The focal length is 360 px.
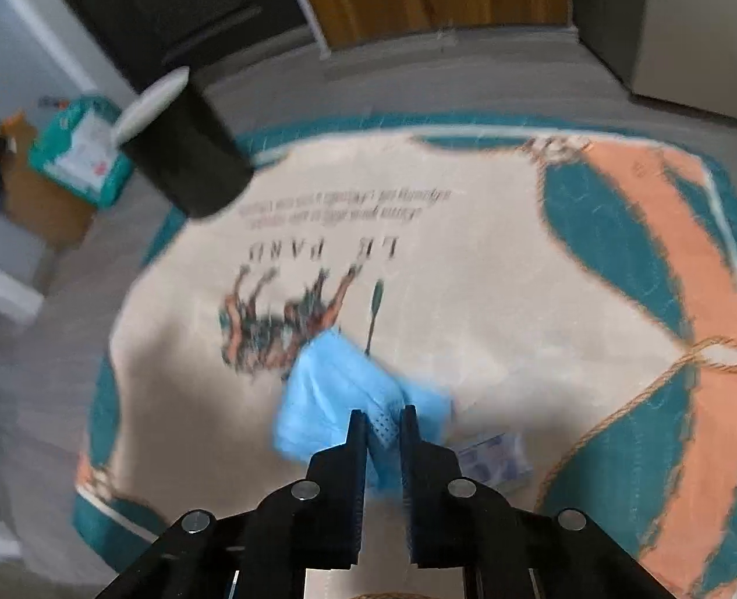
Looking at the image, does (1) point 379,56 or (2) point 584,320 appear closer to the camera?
(2) point 584,320

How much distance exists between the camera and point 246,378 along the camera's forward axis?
0.687 ft

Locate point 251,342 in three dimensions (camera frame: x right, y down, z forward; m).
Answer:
(-0.075, 0.026, 0.220)

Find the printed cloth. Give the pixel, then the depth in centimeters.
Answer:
[501, 275], 19.4 centimeters

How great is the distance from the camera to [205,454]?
7.56 inches

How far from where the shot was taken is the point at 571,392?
0.503 feet

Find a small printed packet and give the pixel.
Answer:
(492, 455)

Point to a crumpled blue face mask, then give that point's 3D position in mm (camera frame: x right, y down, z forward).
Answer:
[326,397], at (-17, 40, 142)

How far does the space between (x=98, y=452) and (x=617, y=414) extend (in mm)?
369

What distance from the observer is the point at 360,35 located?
68.8cm

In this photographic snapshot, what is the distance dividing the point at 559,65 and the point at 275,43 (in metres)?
1.00

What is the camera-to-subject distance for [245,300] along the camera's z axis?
0.24 meters

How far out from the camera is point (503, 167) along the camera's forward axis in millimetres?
226

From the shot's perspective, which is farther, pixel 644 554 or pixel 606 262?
pixel 606 262

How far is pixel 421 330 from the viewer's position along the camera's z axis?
193mm

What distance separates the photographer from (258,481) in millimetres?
176

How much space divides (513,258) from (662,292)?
0.10 m

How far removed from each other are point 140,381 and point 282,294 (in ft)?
0.45

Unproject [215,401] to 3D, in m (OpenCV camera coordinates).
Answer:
(-0.099, 0.063, 0.208)

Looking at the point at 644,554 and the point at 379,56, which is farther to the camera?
the point at 379,56
